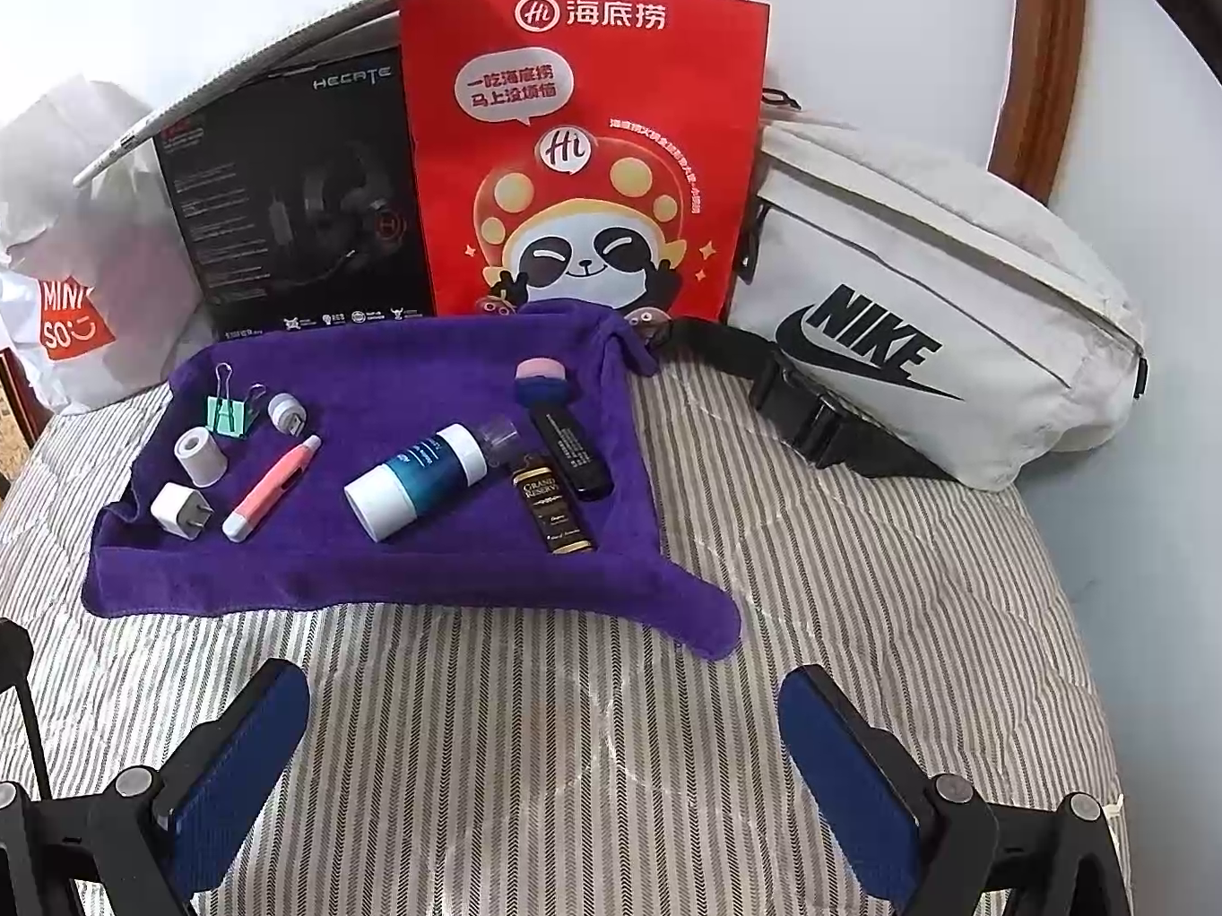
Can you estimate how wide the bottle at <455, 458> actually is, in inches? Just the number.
1.4

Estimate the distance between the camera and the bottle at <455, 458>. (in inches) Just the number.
11.7

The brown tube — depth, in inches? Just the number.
12.4

